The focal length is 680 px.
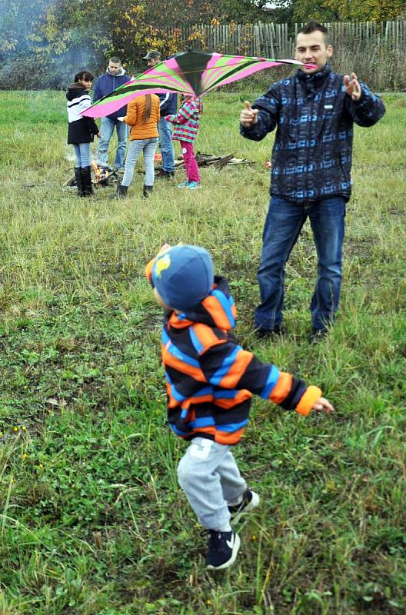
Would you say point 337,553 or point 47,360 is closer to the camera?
point 337,553

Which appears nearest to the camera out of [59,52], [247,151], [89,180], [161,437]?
[161,437]

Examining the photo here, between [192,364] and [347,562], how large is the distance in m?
1.00

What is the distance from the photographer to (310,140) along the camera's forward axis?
13.8ft

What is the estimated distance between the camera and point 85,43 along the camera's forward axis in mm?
24953

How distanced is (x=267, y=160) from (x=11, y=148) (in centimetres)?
492

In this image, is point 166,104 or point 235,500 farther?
point 166,104

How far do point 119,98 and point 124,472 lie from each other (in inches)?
123

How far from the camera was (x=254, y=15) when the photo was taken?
35094mm

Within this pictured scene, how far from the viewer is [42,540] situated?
3.00 metres

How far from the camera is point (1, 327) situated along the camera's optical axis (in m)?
5.11

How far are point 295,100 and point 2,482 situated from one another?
2803 mm

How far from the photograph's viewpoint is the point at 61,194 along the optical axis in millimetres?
9578

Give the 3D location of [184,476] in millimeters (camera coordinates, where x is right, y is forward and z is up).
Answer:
(-69, 2582, -643)

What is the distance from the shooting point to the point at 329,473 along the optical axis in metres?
3.23

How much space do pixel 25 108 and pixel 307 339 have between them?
14.9 m

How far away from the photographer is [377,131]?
1320cm

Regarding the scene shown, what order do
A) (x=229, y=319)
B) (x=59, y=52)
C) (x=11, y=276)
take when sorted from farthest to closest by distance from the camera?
(x=59, y=52) > (x=11, y=276) > (x=229, y=319)

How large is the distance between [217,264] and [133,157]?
3.52 m

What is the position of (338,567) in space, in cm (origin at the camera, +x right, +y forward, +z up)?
(53, 265, -102)

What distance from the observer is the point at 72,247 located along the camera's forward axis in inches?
274

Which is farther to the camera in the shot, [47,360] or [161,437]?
[47,360]

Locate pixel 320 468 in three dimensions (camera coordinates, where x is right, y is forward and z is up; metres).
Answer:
(0.57, 3.29, -0.78)
